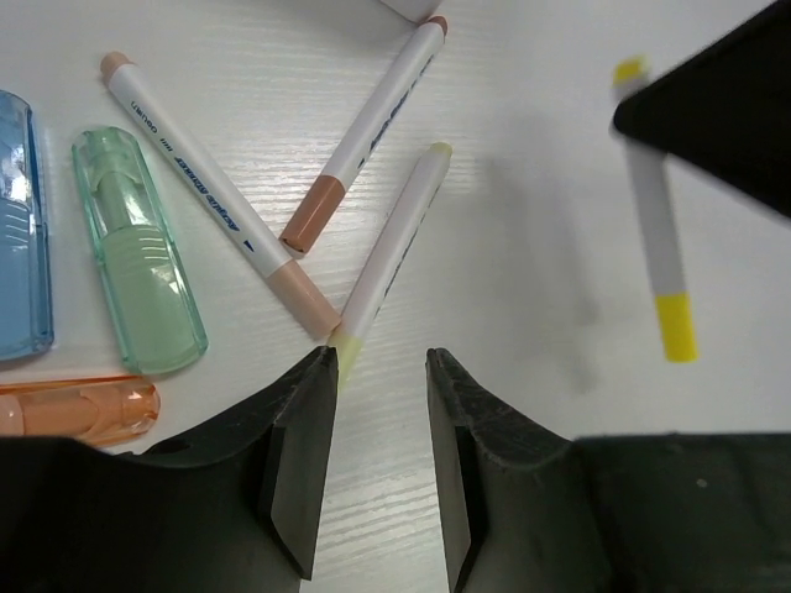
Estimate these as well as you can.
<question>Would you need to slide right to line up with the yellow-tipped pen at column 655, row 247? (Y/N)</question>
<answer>Y</answer>
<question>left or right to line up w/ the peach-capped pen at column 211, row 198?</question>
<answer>left</answer>
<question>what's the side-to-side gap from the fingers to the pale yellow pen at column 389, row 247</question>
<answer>0.1 inches right</answer>
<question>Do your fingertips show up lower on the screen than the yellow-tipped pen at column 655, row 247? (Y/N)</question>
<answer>Y</answer>
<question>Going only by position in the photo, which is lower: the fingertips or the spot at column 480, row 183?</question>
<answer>the fingertips</answer>
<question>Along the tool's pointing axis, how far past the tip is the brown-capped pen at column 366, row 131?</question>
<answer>3.7 inches</answer>
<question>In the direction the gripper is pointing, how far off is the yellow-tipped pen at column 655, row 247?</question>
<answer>2.3 inches</answer>
